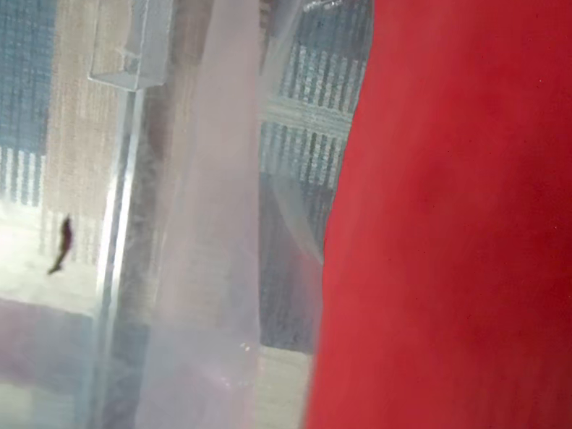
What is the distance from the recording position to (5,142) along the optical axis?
2.495ft

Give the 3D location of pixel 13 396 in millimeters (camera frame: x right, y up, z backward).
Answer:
(-381, -246, -878)

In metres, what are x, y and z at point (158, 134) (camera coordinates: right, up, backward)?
(-0.158, 0.103, -0.716)

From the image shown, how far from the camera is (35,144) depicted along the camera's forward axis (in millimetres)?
755

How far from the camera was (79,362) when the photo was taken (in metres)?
0.845

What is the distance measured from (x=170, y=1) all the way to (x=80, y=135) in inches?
8.32

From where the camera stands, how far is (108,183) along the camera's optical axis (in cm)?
75.6

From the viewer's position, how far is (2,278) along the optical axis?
0.821m

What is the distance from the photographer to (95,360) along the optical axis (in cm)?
84.1

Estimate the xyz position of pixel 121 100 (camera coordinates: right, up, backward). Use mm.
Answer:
(-205, 143, -719)

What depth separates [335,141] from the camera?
2.249 ft

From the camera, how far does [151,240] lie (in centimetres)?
76.4

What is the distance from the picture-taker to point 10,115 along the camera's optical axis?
748 mm
